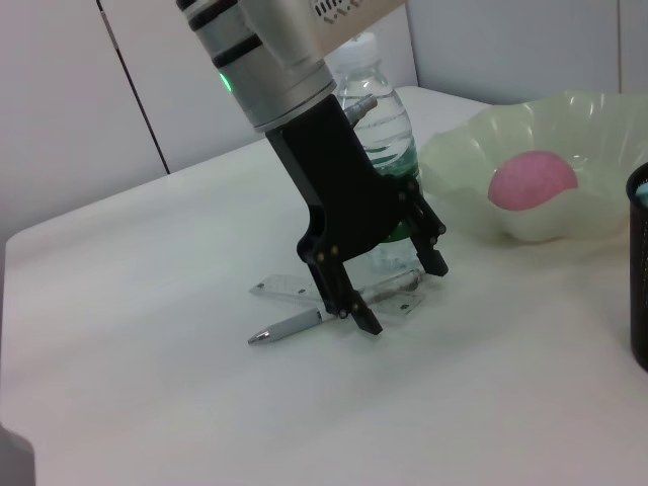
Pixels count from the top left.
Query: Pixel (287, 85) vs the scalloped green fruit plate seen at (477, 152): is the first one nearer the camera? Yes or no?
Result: yes
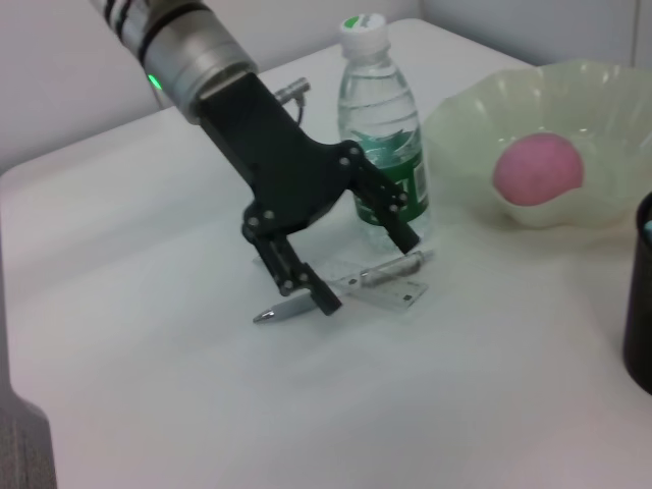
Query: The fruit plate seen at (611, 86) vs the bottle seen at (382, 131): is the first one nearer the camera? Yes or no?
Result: no
